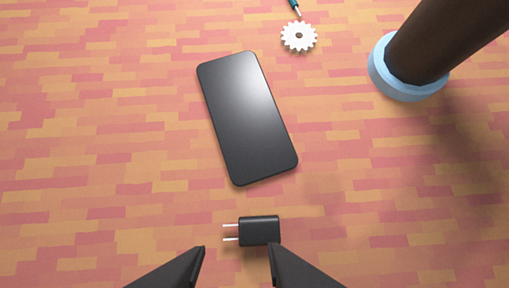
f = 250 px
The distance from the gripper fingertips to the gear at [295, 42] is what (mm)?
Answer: 262
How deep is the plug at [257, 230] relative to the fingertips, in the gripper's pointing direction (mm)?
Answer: 96
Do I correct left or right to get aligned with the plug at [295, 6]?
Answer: right
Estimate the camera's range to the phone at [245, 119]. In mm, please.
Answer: 275
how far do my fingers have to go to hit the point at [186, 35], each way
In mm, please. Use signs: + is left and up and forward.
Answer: (+75, +170, +214)
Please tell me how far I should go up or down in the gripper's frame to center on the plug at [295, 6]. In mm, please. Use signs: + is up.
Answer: +209
